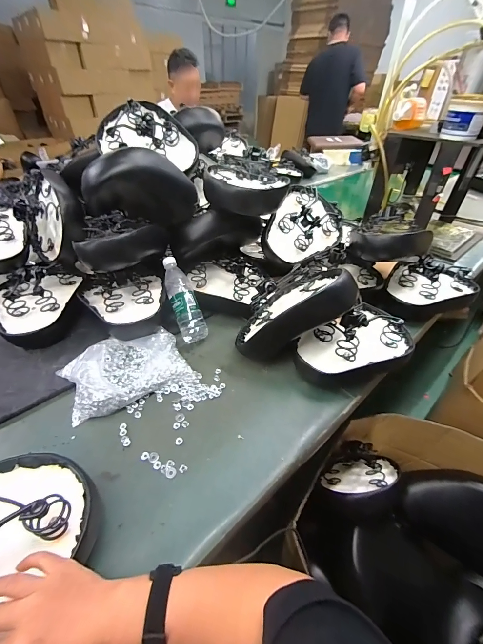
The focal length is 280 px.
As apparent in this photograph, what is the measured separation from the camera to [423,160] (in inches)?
48.34

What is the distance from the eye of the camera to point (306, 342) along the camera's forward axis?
63.5cm

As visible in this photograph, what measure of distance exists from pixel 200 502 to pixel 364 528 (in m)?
0.466

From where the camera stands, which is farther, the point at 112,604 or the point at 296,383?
the point at 296,383

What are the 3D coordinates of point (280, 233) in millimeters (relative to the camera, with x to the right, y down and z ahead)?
(107, -243, 782)

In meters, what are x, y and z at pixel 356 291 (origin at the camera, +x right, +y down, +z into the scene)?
(0.235, -0.062, 0.578)

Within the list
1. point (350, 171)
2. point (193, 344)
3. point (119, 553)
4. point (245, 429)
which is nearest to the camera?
point (119, 553)

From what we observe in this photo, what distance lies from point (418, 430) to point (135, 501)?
733 millimetres

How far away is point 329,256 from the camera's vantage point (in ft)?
2.532

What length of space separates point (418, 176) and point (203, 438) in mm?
1441

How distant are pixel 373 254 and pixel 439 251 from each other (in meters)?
0.503

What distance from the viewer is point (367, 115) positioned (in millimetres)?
1839

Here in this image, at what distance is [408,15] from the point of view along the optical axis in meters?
1.556

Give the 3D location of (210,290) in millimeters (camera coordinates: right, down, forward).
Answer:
(-85, -87, 774)

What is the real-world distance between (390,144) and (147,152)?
0.876 meters

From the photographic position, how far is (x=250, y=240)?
894 millimetres

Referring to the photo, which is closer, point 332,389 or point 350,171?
point 332,389

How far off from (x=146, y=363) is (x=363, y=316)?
472 millimetres

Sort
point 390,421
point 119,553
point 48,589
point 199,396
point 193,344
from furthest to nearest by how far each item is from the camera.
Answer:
point 390,421 → point 193,344 → point 199,396 → point 119,553 → point 48,589

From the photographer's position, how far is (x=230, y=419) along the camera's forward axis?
55.0 cm

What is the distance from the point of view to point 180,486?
0.467 m

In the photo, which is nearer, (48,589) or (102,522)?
(48,589)

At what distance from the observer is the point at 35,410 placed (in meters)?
0.575
